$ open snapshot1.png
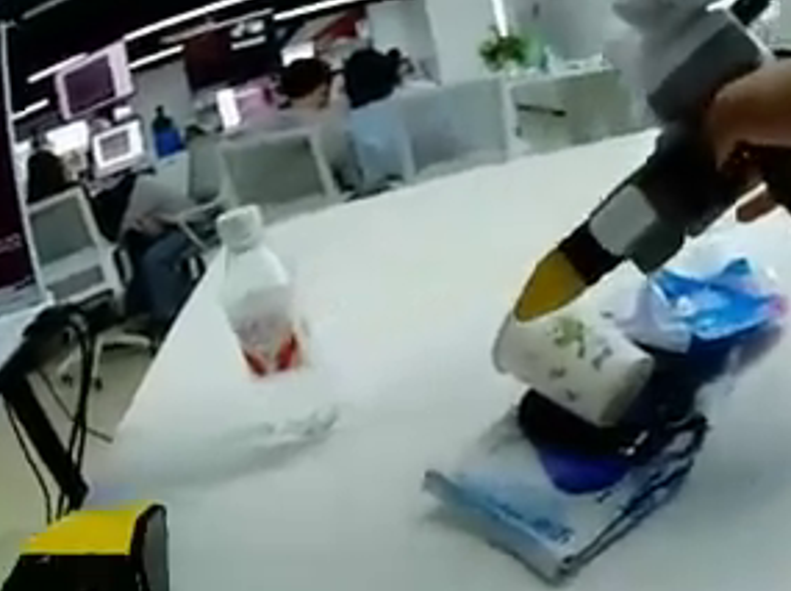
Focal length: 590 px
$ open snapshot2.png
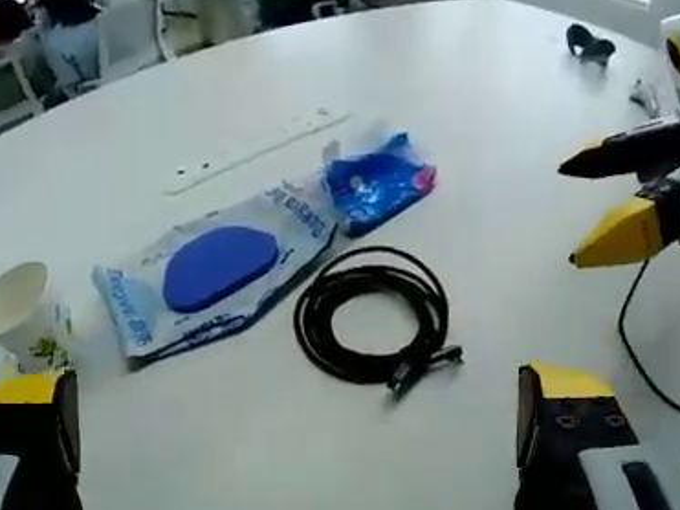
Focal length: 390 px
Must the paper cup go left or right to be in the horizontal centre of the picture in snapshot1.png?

Left

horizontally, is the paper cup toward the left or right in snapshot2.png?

Left

